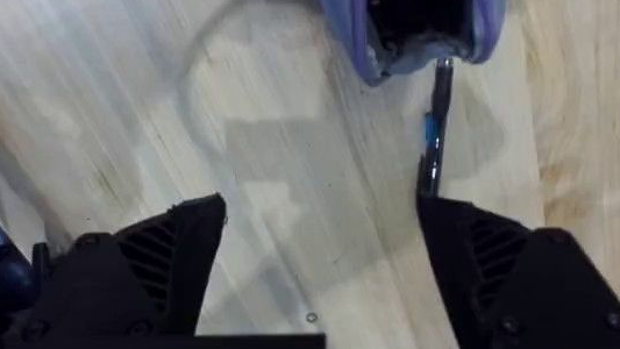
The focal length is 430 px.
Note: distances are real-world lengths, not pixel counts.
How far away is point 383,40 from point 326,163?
0.354 ft

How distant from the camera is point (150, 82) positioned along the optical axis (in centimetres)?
31.5

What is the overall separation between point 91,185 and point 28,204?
0.062 meters

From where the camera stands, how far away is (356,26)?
0.209 m

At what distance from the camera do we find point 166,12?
0.292 meters

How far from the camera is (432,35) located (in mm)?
254

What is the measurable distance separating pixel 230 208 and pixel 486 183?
0.212m

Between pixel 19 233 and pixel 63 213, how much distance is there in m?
0.050

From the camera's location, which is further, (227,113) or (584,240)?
(584,240)

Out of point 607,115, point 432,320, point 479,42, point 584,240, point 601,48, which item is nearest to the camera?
point 479,42

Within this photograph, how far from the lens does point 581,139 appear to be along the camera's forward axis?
0.319 m

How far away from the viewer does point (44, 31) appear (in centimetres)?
30.2

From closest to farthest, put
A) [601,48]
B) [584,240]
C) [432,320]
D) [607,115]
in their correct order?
[601,48]
[607,115]
[584,240]
[432,320]

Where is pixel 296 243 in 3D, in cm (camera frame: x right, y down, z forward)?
(-1.2, 6.1, 37.5)

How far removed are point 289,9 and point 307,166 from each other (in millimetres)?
118

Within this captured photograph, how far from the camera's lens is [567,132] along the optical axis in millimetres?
318

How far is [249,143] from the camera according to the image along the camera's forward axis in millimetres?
334

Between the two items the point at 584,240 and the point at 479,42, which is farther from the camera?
the point at 584,240

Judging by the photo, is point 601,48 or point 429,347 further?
point 429,347

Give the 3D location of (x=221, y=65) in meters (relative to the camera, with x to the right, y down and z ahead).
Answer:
(-0.063, -0.078, 0.307)

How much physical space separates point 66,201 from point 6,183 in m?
0.050

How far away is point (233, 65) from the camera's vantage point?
1.007 feet

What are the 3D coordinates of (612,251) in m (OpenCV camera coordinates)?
(0.264, 0.068, 0.365)
